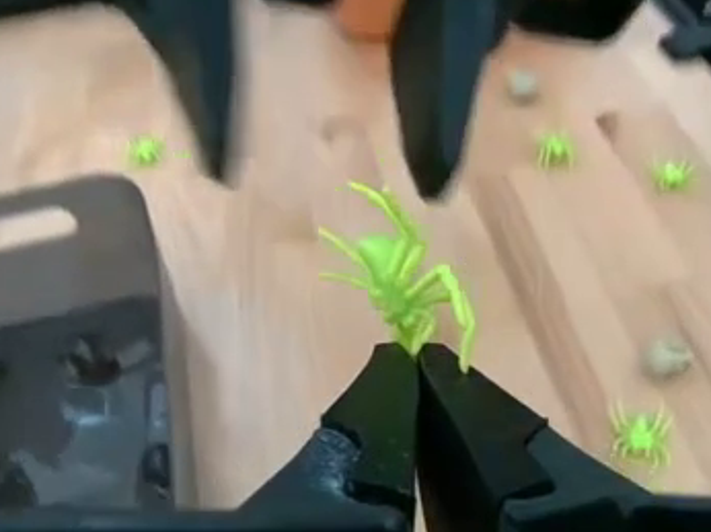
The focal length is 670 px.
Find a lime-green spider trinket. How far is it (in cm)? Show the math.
Location: (644, 430)
Edges: (615, 436), (669, 439)
Span in the image = sqrt((669 - 615)^2 + (439 - 436)^2) = 54 px
Actual span ≈ 2.3 cm
Distance = focal length * actual span / span in the image = 670 * 2.3 / 54 = 28.5 cm
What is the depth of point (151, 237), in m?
0.32
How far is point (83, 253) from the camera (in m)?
0.33
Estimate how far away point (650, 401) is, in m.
0.30
